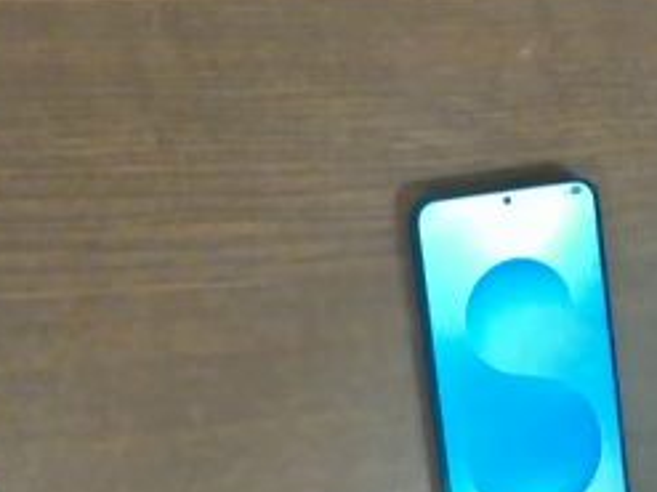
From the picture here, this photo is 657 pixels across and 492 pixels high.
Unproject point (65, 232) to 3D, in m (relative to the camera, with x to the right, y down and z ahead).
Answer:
(-0.092, -0.005, 0.310)

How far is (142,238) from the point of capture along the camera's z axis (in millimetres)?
315

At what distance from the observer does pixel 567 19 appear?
0.337 meters

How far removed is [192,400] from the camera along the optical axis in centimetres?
32.1

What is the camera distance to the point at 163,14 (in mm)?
311

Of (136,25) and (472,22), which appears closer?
(136,25)

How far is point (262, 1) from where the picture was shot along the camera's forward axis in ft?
1.038

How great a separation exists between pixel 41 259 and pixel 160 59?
0.268 feet

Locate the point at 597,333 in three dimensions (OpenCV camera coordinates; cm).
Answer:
(10.5, 3.4, 33.3)

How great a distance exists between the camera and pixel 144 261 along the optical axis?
0.315 m

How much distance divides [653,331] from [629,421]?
0.126ft

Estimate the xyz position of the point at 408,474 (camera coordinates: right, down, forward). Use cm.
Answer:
(3.1, 8.8, 33.7)

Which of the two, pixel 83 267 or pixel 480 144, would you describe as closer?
pixel 83 267

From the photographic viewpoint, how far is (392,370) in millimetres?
334

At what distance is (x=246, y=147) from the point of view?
31.9 cm

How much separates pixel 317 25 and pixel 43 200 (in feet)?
0.382

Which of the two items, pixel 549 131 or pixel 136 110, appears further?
pixel 549 131

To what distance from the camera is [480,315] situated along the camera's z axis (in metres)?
0.327

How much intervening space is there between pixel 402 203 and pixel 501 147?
46 mm

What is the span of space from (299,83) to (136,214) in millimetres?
75

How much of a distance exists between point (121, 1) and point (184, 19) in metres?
0.023
